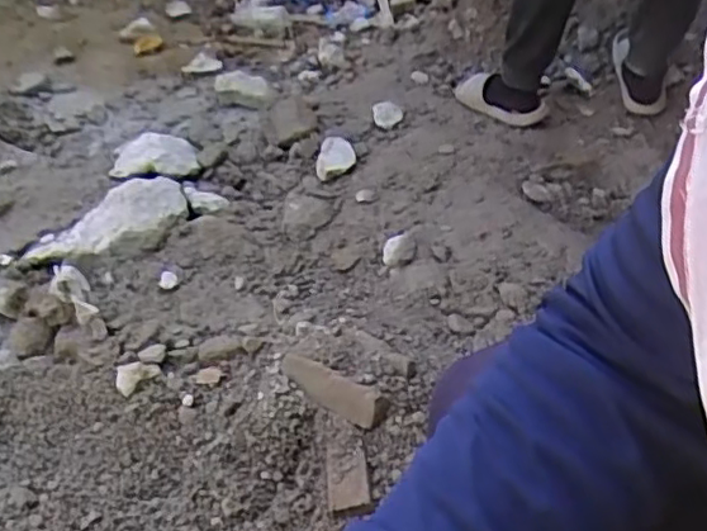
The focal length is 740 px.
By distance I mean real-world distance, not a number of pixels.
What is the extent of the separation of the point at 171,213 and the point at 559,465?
1.167 metres

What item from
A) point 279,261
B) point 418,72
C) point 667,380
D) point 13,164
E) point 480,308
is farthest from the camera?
point 418,72

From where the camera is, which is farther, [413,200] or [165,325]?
[413,200]

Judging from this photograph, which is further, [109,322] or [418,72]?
[418,72]

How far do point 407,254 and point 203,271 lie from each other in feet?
1.205

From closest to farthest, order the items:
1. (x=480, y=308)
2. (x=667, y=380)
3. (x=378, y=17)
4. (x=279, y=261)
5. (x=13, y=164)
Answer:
(x=667, y=380) < (x=480, y=308) < (x=279, y=261) < (x=13, y=164) < (x=378, y=17)

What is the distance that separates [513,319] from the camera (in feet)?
3.854

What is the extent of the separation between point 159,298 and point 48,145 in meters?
0.593

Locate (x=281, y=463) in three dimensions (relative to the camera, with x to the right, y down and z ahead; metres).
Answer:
(-0.102, 0.283, 1.055)

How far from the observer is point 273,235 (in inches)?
55.21

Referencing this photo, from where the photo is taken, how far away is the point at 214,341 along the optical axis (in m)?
1.219

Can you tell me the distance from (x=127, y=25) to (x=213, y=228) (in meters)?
0.931

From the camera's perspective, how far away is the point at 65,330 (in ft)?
4.079

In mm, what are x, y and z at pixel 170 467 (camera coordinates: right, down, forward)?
(-270, 297, 1089)

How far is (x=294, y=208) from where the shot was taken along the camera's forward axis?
1.469 m

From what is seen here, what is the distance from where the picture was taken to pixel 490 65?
76.92 inches

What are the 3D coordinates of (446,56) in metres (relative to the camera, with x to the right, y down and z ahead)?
(0.257, -0.577, 2.034)

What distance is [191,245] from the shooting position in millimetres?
1372

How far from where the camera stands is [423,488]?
34.9cm

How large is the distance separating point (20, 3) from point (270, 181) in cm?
107.5

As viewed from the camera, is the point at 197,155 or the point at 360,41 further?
the point at 360,41

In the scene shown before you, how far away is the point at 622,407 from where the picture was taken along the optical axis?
1.119ft

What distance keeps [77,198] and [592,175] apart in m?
1.067
